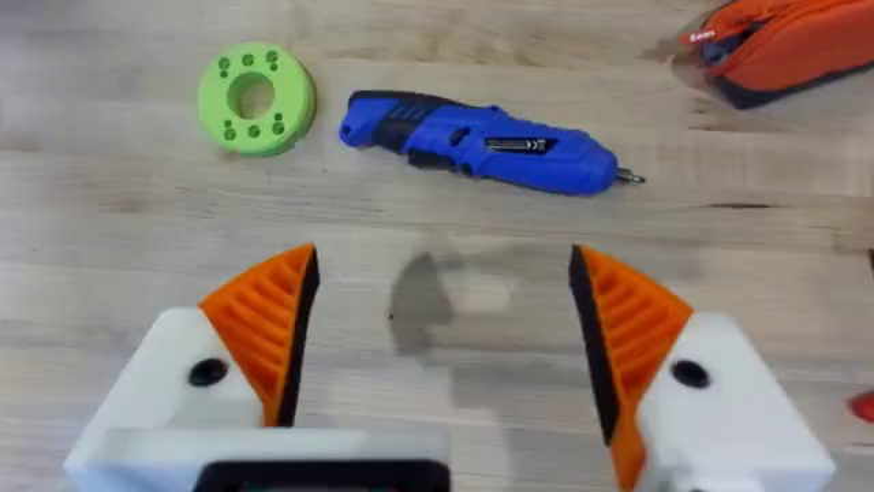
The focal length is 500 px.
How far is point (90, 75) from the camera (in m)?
0.41
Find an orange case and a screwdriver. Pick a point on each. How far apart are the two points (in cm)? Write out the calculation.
Orange case: pixel (791, 40), depth: about 31.6 cm
Screwdriver: pixel (477, 144), depth: about 35.2 cm
Offset across the image: about 20.6 cm
Depth offset = 35.2 - 31.6 = 3.6 cm
Distance = sqrt(offset across the image^2 + depth offset^2) = sqrt(20.6^2 + 3.6^2) = 20.9 cm
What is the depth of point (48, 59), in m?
0.42
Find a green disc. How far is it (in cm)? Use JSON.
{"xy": [256, 94], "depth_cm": 40.4}
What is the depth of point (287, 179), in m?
0.40
